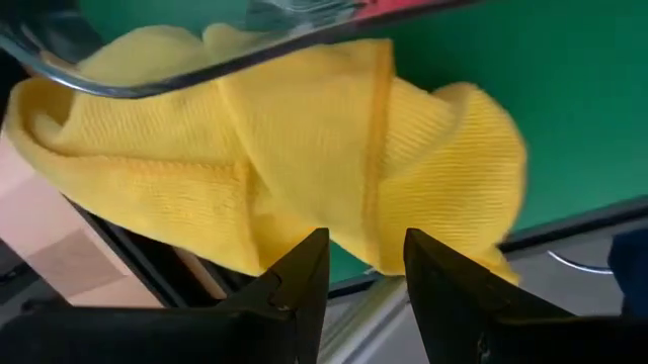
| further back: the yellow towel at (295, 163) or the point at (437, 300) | yellow towel at (295, 163) |
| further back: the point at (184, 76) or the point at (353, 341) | point at (353, 341) |
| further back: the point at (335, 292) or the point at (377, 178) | point at (335, 292) |
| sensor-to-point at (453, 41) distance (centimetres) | 14.2 |
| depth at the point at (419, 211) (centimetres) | 12.3 |
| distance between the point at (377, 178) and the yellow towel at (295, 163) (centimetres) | 2.9 |
